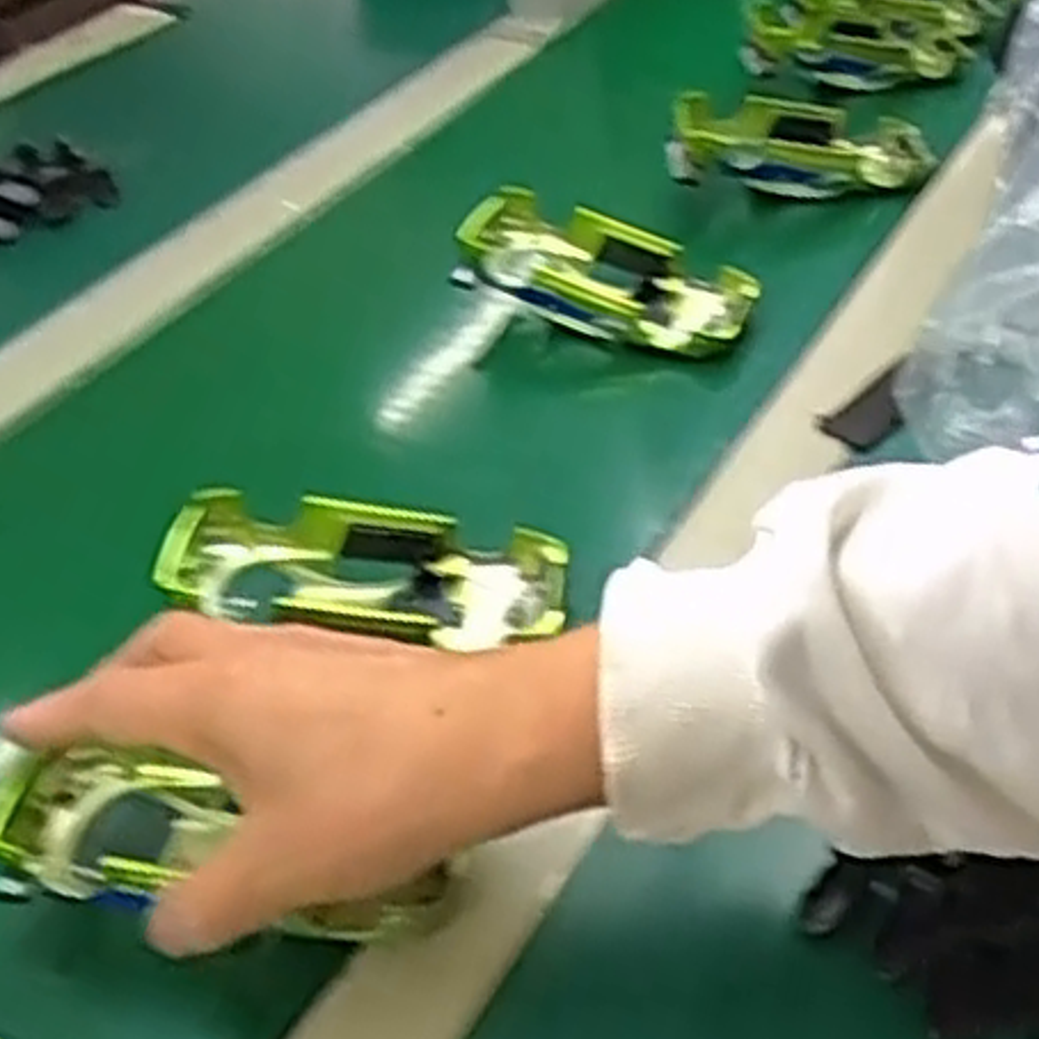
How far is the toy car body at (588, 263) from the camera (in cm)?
65.0
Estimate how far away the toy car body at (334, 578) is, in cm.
49.6
